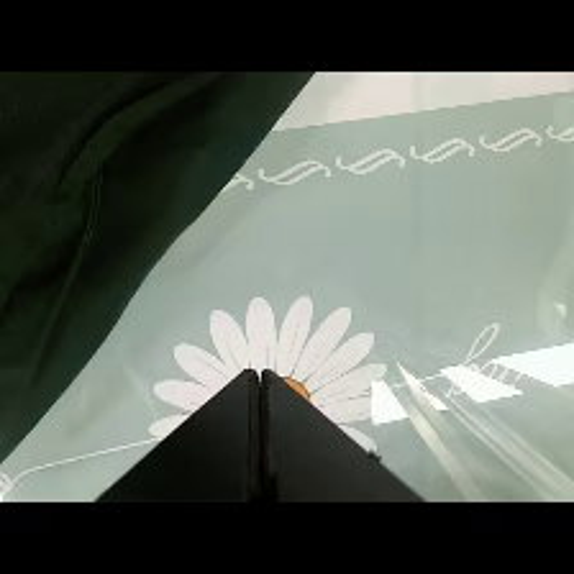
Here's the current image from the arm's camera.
What's the range from the camera to the spot at [98, 137], in cm? Leave out the unit. 24.2
Estimate the camera's range to the spot at [55, 475]. [cm] Leave out the unit. 28.6
What's the depth to the spot at [457, 319], in cm? Leave out the unit. 31.7
At what distance from the camera does the spot at [493, 129] appear, in cm? Leave out the unit. 28.9
From this vantage point, how far off is the spot at [270, 352], in cm? Leave out the unit. 29.4
How far into the scene is the spot at [490, 411], counting from the camera, in cm? Leave out the unit. 34.1
need distance the spot at [457, 319] to the spot at [490, 411]
[cm] Leave out the unit. 6.3
Any idea how far the spot at [270, 352] is from the spot at [493, 129], in cm? Leave out the unit. 14.8
